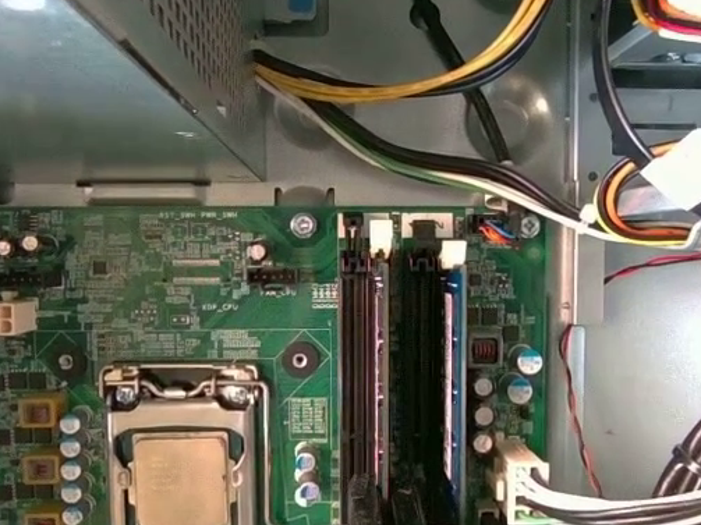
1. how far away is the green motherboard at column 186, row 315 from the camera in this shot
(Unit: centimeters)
17.8 cm.
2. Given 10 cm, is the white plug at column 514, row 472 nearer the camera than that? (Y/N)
N.
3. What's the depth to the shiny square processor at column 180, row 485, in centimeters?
17.3 cm.
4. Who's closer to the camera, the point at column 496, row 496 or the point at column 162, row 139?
The point at column 162, row 139.
